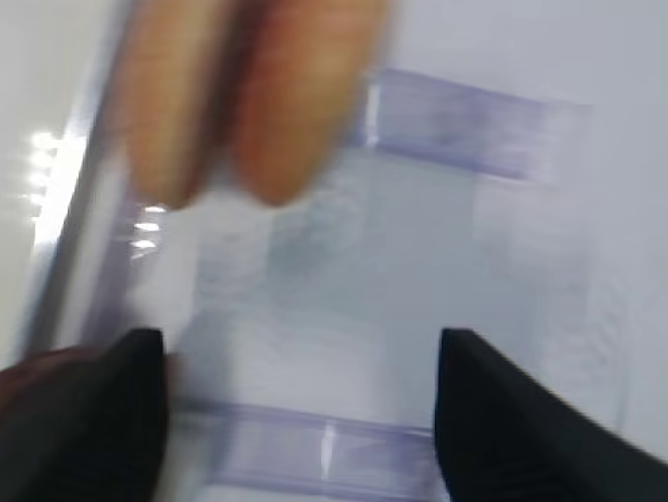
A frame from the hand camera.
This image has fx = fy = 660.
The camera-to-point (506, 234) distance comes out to 28.5 centimetres.
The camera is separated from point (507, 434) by 8.5 centimetres.
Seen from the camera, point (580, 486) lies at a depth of 7.2 centimetres.
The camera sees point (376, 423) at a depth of 29.0 centimetres.
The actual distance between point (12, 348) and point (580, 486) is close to 24.4 centimetres.
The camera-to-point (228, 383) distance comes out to 27.8 centimetres.
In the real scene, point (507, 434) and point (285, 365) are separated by 20.1 centimetres, point to point.
